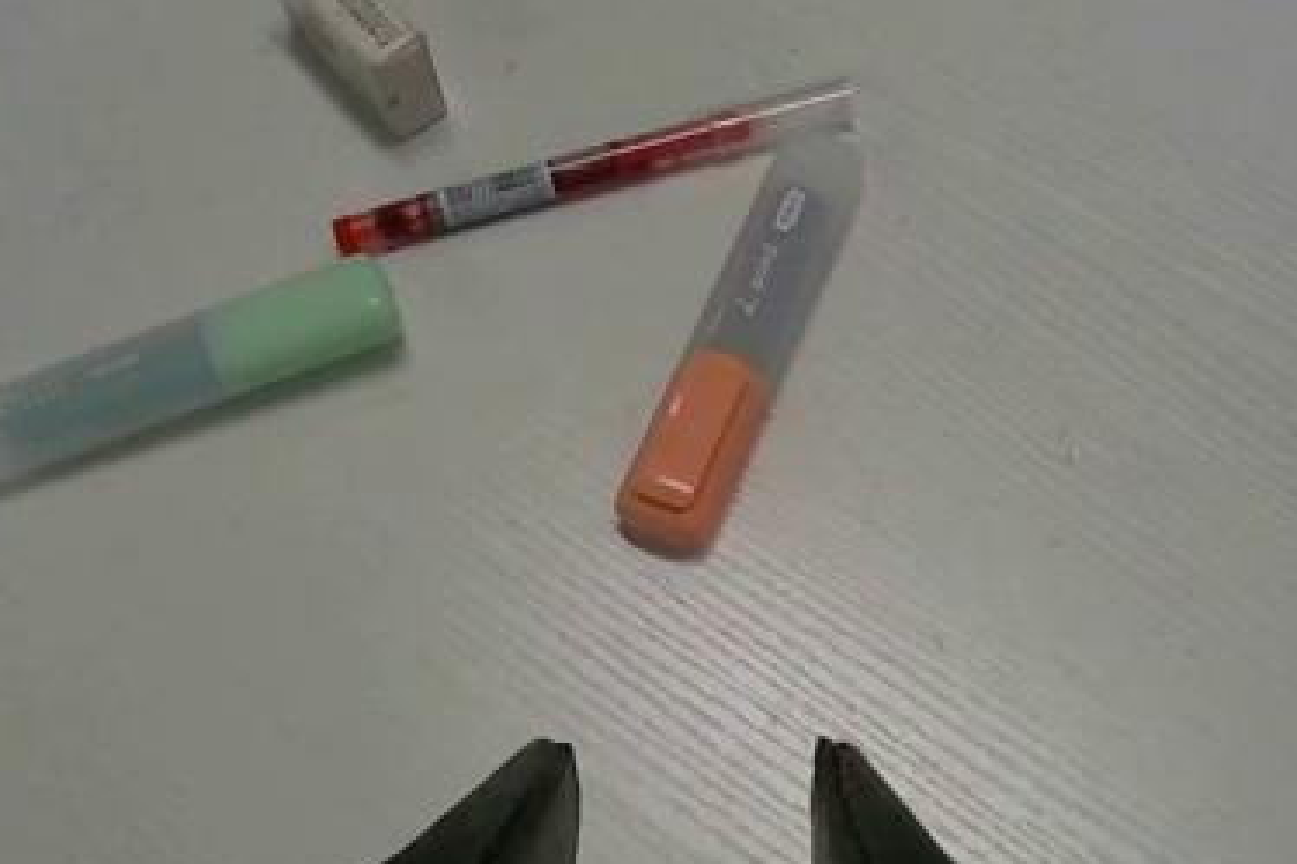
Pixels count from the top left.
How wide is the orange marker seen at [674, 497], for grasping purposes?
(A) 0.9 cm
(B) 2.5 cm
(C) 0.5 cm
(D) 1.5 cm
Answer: B
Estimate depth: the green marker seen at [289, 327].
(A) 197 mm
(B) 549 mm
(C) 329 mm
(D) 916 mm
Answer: C
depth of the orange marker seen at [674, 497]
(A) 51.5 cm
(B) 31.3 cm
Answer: B
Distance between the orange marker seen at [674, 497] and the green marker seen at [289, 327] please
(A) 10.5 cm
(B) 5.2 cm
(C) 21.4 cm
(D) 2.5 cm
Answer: A
